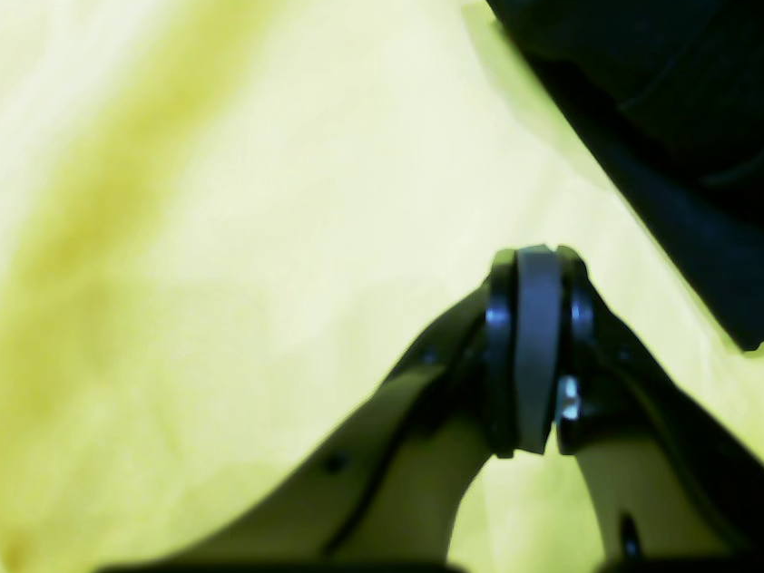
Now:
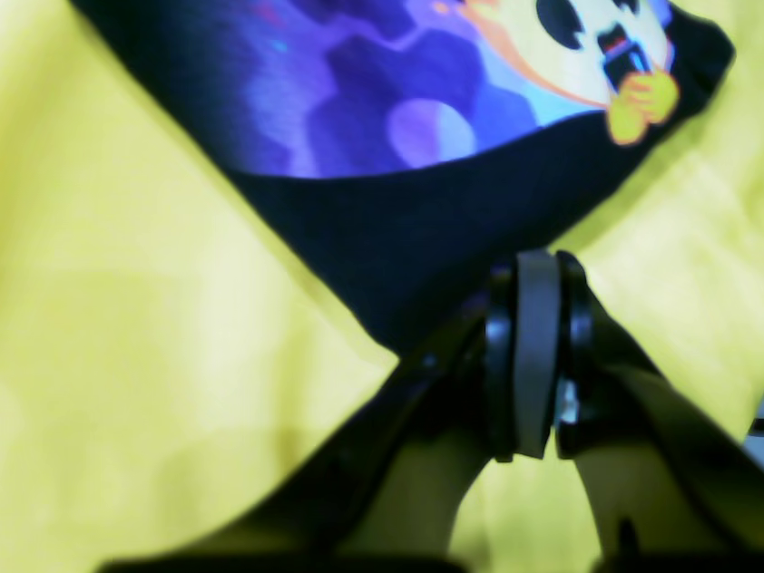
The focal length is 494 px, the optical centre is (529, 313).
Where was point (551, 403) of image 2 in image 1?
on the gripper
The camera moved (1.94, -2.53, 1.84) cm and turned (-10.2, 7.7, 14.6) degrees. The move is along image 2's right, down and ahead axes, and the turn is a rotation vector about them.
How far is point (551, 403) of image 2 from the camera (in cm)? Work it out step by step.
In image 1: it moves with the camera, so can't triangulate
Depth by eye ≈ 10.1 cm
